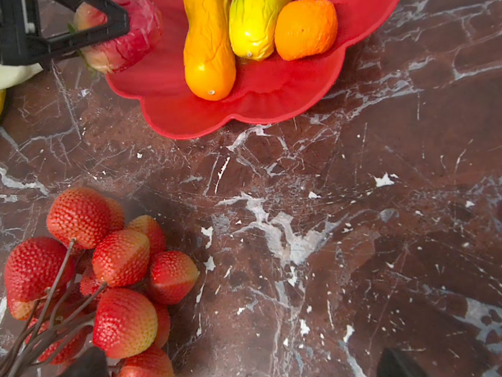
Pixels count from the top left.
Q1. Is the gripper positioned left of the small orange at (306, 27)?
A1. Yes.

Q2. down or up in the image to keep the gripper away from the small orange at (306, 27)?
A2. down

